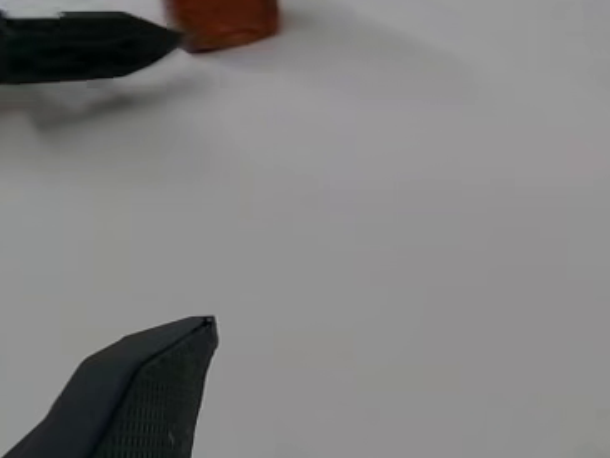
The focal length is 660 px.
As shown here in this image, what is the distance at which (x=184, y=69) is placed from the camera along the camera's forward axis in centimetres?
34.3

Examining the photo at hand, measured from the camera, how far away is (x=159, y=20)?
0.38 metres

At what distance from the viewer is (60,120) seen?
314 mm

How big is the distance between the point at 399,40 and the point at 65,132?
0.553 feet

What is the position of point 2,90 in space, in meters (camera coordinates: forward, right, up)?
(0.339, -0.145, 0.066)

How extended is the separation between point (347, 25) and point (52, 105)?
0.15m

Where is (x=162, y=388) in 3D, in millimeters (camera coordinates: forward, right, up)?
(81, -17, -19)

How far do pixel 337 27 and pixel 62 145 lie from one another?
0.16 meters

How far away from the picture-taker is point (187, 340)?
3.60 inches

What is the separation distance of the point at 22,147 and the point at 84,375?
9.79 inches

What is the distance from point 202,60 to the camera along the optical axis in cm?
34.8

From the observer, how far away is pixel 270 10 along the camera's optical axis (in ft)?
1.14

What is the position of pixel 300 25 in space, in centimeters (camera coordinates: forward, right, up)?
(36.9, -0.1, 11.0)

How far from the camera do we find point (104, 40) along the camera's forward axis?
11.88 inches

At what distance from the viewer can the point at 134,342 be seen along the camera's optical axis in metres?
0.09

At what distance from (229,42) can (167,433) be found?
292 mm

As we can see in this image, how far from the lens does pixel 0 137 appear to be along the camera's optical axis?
30.7cm
